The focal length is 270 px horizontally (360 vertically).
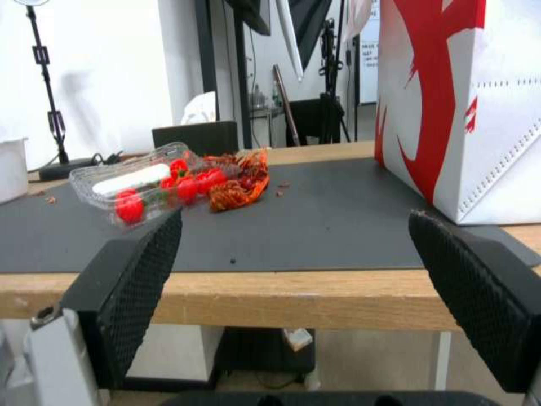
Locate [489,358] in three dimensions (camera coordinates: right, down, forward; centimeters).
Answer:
(6.3, 3.4, 7.9)

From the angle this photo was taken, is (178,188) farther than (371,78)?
No

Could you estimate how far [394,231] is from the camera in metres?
0.262

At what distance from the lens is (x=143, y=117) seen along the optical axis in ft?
2.810

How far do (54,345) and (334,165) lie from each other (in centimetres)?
52.6

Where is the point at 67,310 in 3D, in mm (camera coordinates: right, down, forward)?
(-51, 20, 68)

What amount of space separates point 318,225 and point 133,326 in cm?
23.1

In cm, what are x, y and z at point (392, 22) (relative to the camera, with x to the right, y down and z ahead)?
(15.9, -17.7, 35.8)

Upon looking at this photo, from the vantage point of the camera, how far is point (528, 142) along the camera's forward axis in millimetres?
236

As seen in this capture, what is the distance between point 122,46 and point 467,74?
940 millimetres

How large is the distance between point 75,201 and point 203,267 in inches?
15.44

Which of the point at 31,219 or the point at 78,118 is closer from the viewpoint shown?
the point at 31,219

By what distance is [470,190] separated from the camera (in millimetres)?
247

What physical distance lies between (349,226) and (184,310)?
171 millimetres

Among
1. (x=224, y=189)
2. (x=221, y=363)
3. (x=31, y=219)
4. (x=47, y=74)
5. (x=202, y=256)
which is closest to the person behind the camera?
(x=202, y=256)

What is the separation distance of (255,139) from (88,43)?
1023 mm

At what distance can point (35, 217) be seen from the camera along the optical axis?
435mm

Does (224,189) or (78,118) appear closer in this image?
(224,189)

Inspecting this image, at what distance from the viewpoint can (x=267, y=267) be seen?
233 millimetres

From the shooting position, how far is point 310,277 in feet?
0.699

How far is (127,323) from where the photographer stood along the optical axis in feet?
0.256

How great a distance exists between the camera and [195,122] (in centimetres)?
81.9

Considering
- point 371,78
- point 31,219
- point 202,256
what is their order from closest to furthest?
point 202,256, point 31,219, point 371,78
